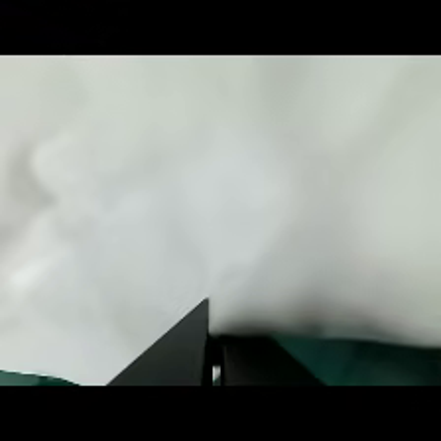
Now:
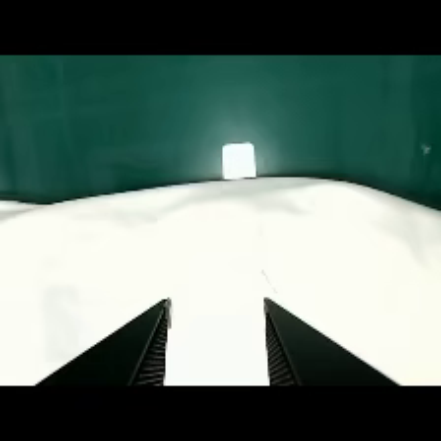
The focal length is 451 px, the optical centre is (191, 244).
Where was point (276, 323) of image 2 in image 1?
on the gripper
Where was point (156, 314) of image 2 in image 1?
on the gripper
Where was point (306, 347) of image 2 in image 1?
on the gripper
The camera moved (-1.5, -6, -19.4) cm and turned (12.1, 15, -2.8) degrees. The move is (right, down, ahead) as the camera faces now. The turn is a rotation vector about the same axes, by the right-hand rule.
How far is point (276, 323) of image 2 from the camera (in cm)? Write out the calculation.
Match in image 1: it moves with the camera, so can't triangulate
Estimated depth ≈ 14.8 cm
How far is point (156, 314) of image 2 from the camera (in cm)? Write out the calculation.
Match in image 1: it moves with the camera, so can't triangulate
Estimated depth ≈ 15.1 cm
